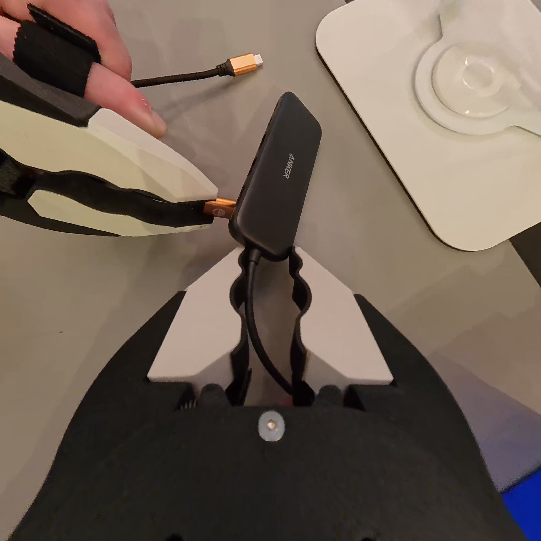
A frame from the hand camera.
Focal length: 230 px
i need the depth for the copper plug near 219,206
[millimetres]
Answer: I'd estimate 126 mm.
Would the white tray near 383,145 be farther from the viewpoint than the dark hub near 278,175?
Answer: Yes.
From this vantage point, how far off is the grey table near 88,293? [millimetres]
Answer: 173 mm, roughly.
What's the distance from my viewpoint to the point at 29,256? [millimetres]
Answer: Depth: 178 mm.
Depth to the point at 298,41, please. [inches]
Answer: Close to 8 in.
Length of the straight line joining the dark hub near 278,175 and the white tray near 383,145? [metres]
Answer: Just about 0.10 m.
